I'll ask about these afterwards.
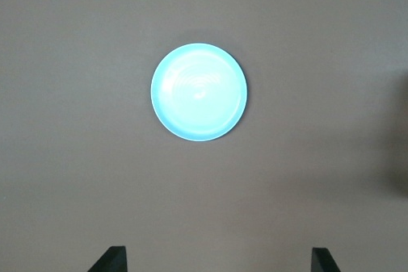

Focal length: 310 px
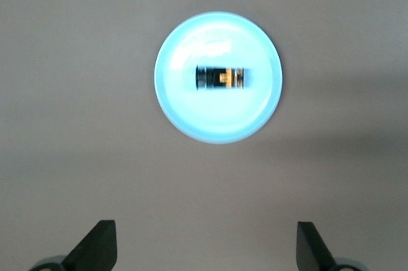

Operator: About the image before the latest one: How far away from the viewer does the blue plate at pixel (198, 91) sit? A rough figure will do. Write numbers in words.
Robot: twenty-four inches
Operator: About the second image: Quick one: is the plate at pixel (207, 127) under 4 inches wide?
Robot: no
